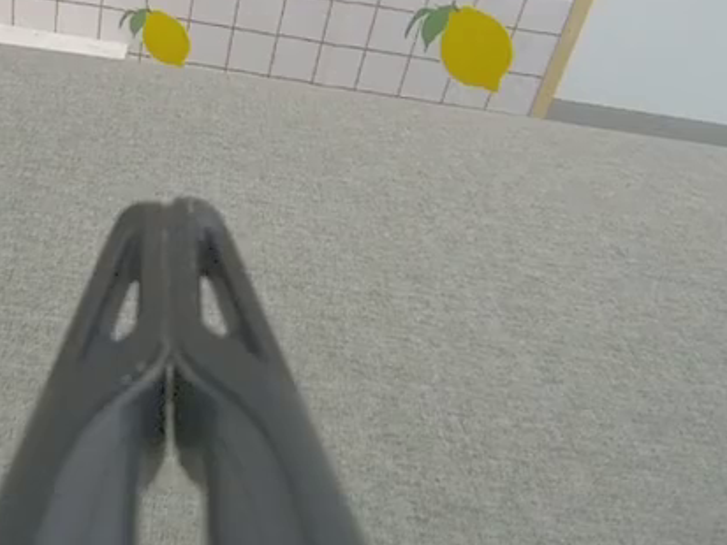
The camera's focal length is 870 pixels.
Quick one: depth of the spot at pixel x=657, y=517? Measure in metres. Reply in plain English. The spot at pixel x=657, y=517 has a depth from the camera of 0.260 m.
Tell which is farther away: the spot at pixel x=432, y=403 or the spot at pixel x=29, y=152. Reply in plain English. Given the spot at pixel x=432, y=403 and the spot at pixel x=29, y=152, the farther one from the lens is the spot at pixel x=29, y=152.
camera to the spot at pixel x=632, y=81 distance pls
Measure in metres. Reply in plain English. The depth of the spot at pixel x=632, y=81 is 1.135 m.
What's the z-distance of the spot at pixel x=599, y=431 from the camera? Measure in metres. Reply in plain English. The spot at pixel x=599, y=431 appears at a camera distance of 0.279 m.
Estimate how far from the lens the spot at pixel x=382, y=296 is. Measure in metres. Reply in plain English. Relative to the camera, the spot at pixel x=382, y=296 sits at a depth of 0.298 m.
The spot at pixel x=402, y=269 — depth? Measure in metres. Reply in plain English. The camera sees the spot at pixel x=402, y=269 at a depth of 0.313 m.
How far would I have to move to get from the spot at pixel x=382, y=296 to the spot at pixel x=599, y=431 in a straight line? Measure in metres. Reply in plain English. The direct distance between the spot at pixel x=382, y=296 and the spot at pixel x=599, y=431 works out to 0.072 m.
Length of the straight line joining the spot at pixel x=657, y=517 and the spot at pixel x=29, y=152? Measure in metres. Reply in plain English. The distance from the spot at pixel x=657, y=517 to the spot at pixel x=29, y=152 is 0.231 m.
